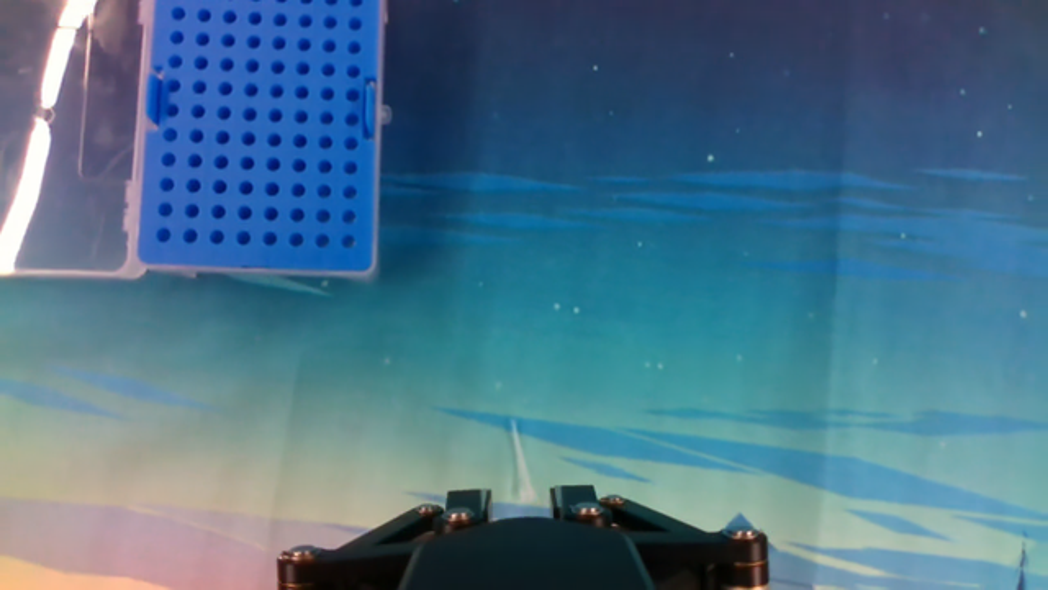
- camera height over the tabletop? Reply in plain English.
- It's 30.4 cm up.
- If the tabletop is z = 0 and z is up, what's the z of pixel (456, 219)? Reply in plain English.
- It's 0.0 cm up.
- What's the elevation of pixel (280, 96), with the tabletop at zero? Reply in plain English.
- Its height is 2.9 cm.
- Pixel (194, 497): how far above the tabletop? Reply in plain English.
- It's 0.0 cm up.
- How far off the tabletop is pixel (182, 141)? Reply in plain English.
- It's 2.9 cm up.
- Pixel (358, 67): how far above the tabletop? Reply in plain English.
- It's 3.5 cm up.
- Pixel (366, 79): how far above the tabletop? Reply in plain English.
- Its height is 3.4 cm.
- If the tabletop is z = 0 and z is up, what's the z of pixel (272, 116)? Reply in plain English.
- Its height is 3.1 cm.
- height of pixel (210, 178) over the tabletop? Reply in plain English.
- Its height is 3.1 cm.
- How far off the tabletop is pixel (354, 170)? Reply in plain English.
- It's 3.2 cm up.
